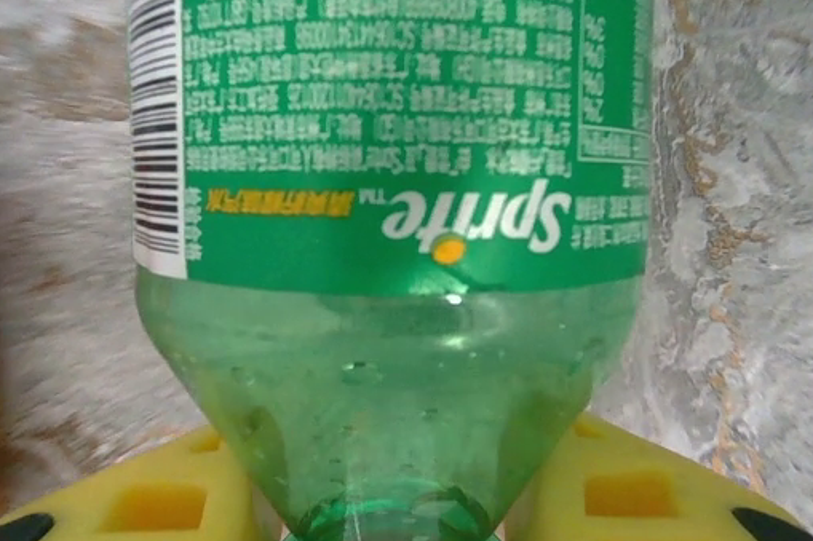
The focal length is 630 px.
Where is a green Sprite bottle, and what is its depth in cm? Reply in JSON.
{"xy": [388, 144], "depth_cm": 5.6}
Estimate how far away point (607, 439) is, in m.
0.08
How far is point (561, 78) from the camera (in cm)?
6.0
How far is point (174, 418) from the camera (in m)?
0.14
